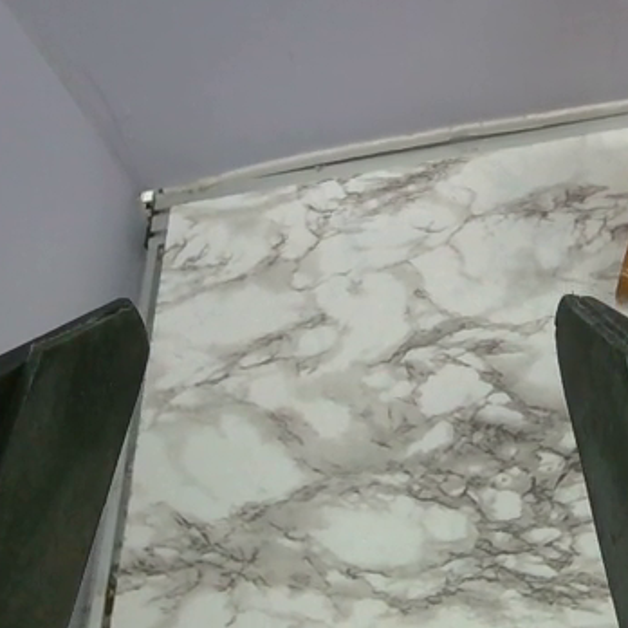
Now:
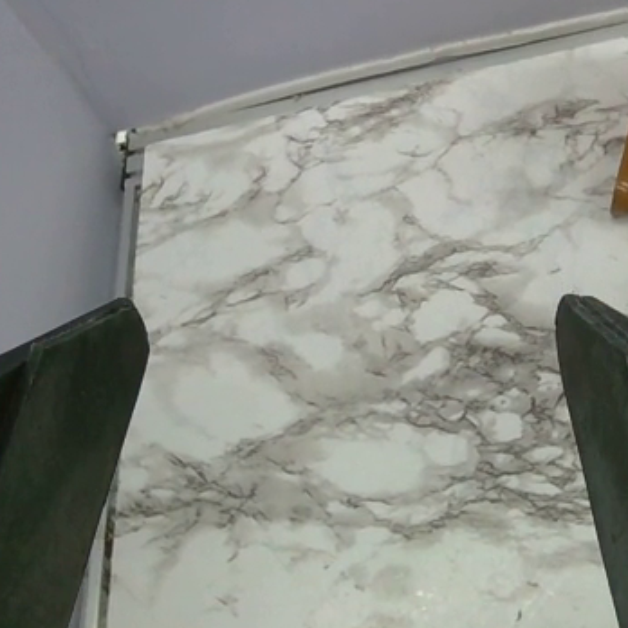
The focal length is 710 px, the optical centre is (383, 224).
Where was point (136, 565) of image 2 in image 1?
[135, 625]
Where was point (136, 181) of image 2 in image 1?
[159, 240]
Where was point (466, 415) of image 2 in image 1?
[467, 491]
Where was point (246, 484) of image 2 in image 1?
[248, 548]
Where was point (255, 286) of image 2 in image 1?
[268, 350]
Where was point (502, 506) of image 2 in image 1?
[499, 585]
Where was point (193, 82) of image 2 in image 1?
[221, 148]
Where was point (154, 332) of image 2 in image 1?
[167, 391]
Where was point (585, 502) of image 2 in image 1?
[581, 585]
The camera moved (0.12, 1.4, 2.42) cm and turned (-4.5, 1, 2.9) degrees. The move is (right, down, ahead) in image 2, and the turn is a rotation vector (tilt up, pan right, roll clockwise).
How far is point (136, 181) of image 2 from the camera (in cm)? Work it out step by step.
Match in image 1: (159, 240)
Lens distortion: small
Corrected for the turn = (159, 240) rotated by (4.5, -1, -2.9) degrees = (145, 196)
Disparity in y = 196 − 181 = 15 px
Pixels from centre = 196 − 224 = -28 px
Depth = (focal length × move down − pixels from centre × move ahead) ÷ disparity = (710 × 1.4 − (-28) × 2.42) ÷ 15 = (994 − (-67.76)) ÷ 15 = 1061.76 ÷ 15 = 70.8 cm
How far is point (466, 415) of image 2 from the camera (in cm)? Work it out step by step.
Match in image 1: (467, 491)
Lens distortion: small
Corrected for the turn = (467, 491) rotated by (4.5, -1, -2.9) degrees = (464, 425)
Disparity in y = 425 − 415 = 10 px
Pixels from centre = 425 − 224 = 201 px
Depth = (focal length × move down − pixels from centre × move ahead) ÷ disparity = (710 × 1.4 − 201 × 2.42) ÷ 10 = (994 − 486.42) ÷ 10 = 507.58 ÷ 10 = 50.8 cm
